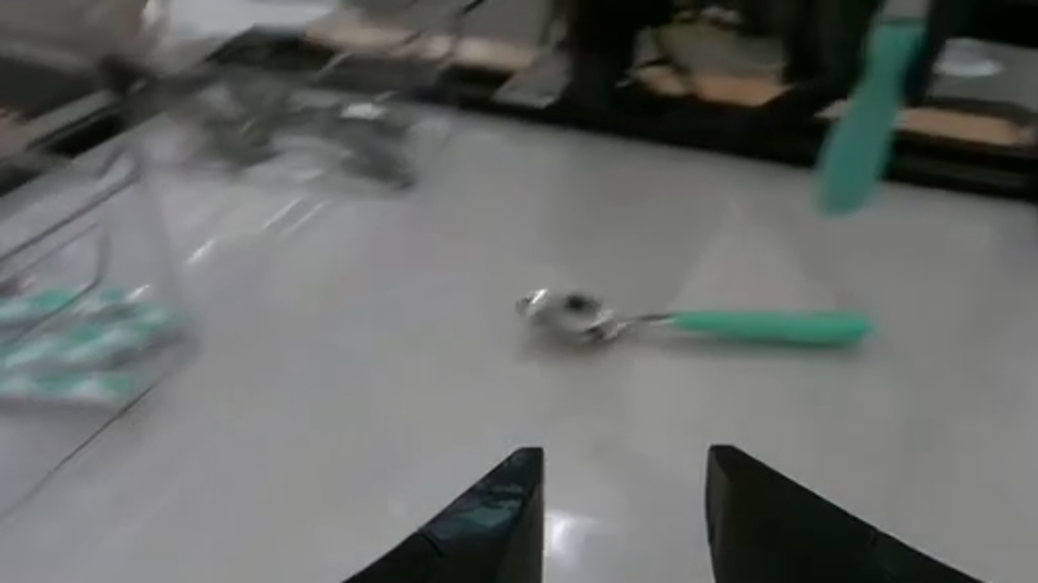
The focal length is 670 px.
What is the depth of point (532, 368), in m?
0.36
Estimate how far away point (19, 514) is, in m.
0.29
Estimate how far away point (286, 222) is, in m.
0.46
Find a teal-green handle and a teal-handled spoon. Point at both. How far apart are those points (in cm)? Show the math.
Teal-green handle: at (805, 329), depth ≈ 37.3 cm
Teal-handled spoon: at (573, 313), depth ≈ 38.6 cm
Offset across the image ≈ 13.0 cm
Depth offset = 38.6 − 37.3 = 1.3 cm
Total distance = √(offset across the image² + depth offset²) = √(13.0² + 1.3²) = 13.1 cm
